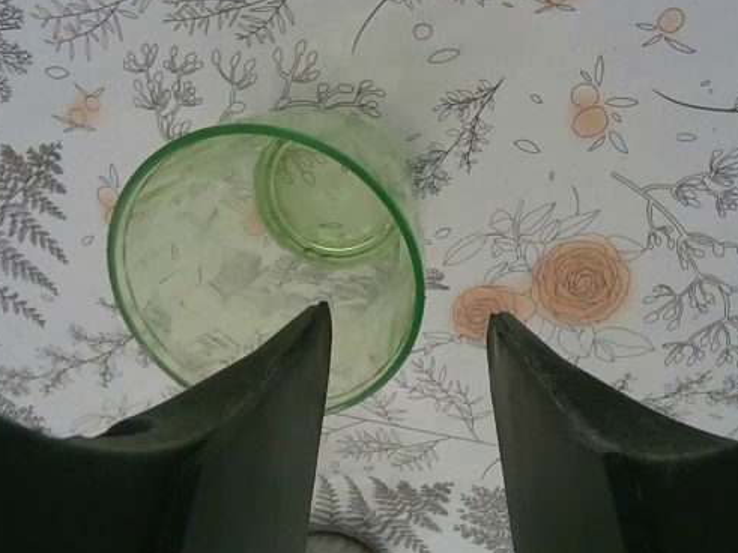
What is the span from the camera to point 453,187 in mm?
227

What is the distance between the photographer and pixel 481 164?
0.222m

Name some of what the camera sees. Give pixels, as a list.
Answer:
- green glass (265, 256)

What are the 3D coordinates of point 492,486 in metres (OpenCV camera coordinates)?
(0.060, 0.101, 0.285)

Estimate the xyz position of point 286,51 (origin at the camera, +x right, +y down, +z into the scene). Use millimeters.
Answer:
(-30, -83, 217)

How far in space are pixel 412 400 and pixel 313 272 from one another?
75mm

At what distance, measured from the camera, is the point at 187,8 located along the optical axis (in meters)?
0.216

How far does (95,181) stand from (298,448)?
0.615 feet

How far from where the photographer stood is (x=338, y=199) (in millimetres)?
236

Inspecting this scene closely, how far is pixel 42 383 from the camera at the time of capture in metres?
0.302

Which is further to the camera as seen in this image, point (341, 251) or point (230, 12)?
point (341, 251)

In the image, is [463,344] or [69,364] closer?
[463,344]

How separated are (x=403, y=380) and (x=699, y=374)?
12.8cm

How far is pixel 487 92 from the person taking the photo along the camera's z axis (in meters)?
0.211

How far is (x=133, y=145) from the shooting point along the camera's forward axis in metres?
0.242

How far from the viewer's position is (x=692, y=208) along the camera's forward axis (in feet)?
0.707

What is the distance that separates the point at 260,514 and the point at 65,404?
260 mm

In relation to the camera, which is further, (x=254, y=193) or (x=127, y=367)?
(x=127, y=367)
